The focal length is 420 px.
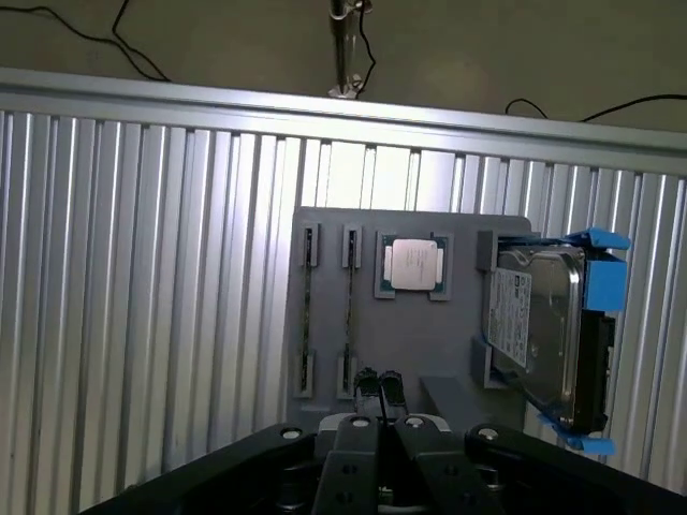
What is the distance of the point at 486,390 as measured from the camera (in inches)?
14.58

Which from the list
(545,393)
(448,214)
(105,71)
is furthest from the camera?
(105,71)

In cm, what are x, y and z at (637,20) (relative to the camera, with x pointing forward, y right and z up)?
(118.7, 83.5, 68.6)

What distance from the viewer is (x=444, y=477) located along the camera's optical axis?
0.079 metres

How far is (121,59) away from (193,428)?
45.94 inches

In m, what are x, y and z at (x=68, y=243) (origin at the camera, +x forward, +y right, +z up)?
(0.371, -0.244, 0.017)

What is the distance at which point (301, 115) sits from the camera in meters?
0.369

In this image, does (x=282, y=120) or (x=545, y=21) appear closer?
(x=282, y=120)

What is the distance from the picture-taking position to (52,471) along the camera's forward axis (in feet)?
1.231

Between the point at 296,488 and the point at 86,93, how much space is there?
0.399 metres

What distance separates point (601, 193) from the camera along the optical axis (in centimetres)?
37.3

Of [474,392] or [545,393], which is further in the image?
[474,392]

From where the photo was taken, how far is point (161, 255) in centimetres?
37.2

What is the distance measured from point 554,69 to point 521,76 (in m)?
0.098

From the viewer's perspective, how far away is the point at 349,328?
36.6 cm

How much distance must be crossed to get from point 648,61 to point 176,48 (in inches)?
52.37

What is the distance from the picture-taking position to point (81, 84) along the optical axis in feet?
1.197

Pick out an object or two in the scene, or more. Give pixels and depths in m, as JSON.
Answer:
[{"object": "CPU", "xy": [414, 264], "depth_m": 0.352}, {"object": "blue caddy", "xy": [605, 284], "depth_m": 0.214}]
